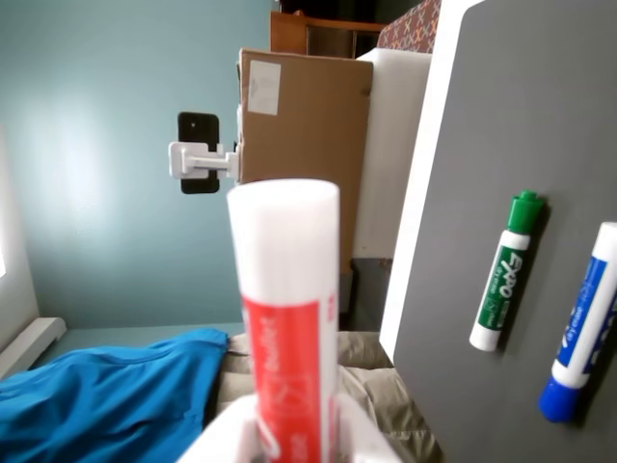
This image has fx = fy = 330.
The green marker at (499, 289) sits 23 centimeters from the camera.
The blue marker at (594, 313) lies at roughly 17 centimeters from the camera.
